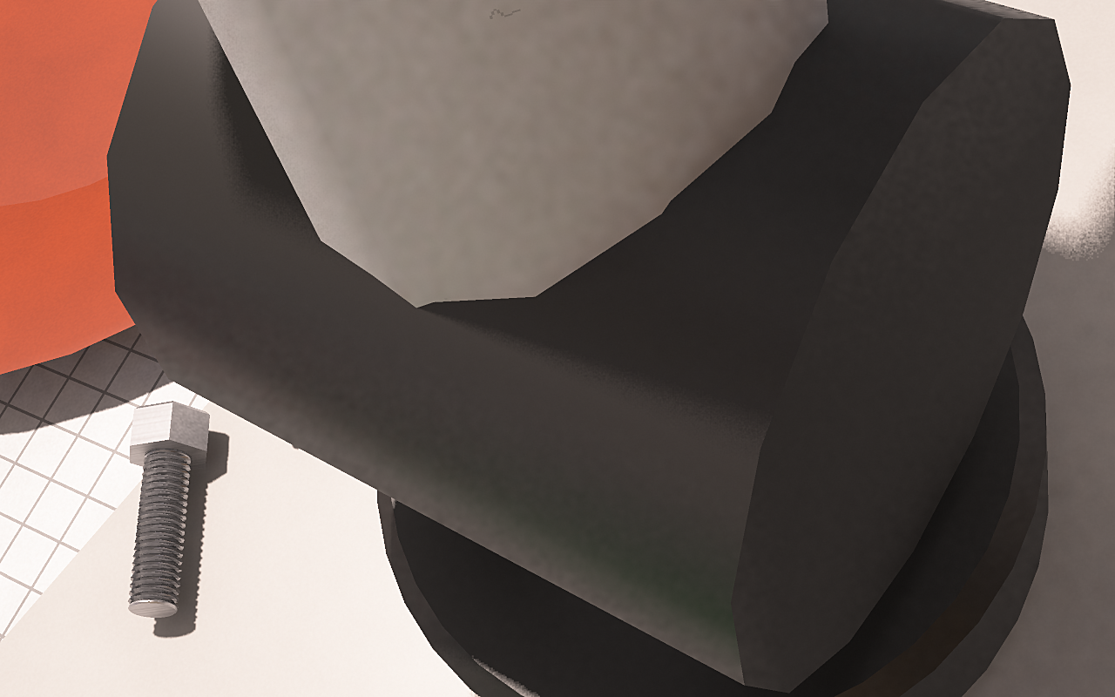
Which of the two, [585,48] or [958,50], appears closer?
[585,48]

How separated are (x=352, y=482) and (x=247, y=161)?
0.459 feet

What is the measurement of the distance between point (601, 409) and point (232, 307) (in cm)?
5.6

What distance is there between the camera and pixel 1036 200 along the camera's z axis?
0.689 ft

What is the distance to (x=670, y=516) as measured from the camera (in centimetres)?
16.5

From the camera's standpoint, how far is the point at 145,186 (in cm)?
19.7

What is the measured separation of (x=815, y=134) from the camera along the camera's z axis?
15.9 centimetres

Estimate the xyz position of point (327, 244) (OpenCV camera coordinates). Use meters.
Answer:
(-0.027, -0.012, 0.181)

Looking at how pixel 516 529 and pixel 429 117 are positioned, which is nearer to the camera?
pixel 429 117

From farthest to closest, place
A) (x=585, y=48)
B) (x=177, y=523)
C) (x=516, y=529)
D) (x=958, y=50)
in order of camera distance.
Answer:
(x=177, y=523) → (x=516, y=529) → (x=958, y=50) → (x=585, y=48)

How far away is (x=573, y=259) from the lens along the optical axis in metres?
0.164

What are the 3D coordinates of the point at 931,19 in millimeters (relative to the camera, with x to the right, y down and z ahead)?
(41, -36, 169)

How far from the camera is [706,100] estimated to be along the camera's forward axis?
0.154 meters

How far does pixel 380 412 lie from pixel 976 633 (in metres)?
0.110

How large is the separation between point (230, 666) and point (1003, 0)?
0.211 meters

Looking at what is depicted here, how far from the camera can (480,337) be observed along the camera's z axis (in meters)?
0.172

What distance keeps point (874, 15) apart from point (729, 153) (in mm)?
26

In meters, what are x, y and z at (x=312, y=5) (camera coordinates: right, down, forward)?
(-0.022, -0.031, 0.138)

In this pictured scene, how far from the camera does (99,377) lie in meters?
0.350

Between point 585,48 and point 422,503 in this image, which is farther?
point 422,503

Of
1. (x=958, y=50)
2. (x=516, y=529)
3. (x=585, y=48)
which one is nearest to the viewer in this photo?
(x=585, y=48)

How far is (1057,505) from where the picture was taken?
10.80 inches

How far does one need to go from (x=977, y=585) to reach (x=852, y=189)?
105mm
